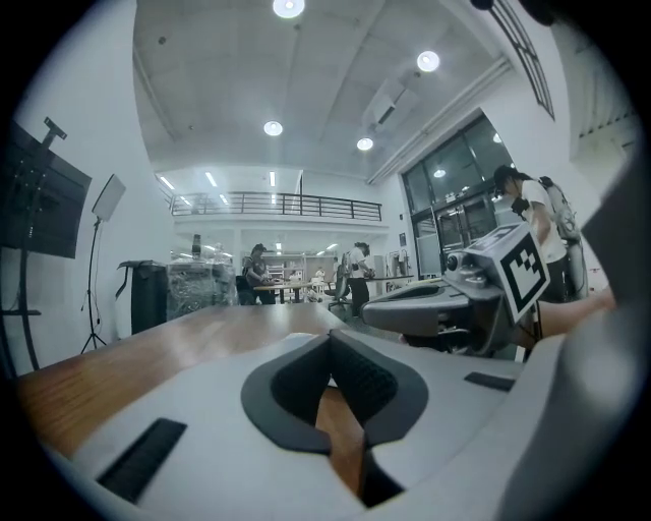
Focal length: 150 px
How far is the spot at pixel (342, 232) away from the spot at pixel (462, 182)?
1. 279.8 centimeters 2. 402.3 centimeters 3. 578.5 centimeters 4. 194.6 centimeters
2. 402.3 centimeters
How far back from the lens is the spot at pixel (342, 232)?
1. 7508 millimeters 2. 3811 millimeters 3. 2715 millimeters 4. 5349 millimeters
4. 5349 millimeters
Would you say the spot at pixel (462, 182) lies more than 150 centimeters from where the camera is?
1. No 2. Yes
2. Yes
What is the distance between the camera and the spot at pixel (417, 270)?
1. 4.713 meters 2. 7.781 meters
1. 4.713 meters
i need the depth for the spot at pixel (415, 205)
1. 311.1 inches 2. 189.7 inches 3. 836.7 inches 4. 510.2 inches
2. 189.7 inches
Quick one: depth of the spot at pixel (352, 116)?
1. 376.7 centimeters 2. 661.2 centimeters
1. 376.7 centimeters
